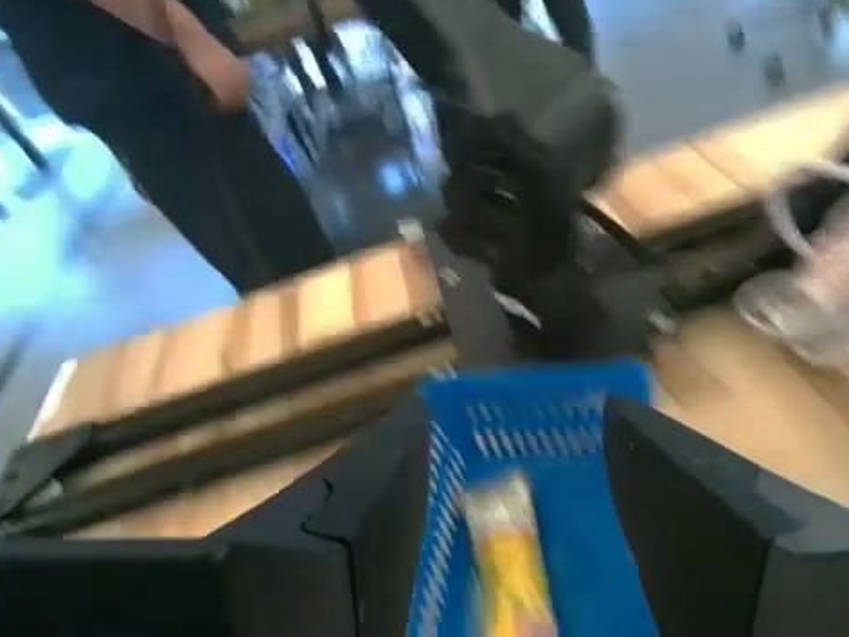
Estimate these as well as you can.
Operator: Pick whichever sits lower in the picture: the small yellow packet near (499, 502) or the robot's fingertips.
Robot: The small yellow packet near (499, 502)
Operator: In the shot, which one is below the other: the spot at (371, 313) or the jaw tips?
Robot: The jaw tips
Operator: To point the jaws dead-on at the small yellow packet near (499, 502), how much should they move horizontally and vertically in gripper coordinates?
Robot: Right: 3 millimetres; down: 122 millimetres
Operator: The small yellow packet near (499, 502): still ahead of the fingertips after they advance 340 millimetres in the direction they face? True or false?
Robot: False
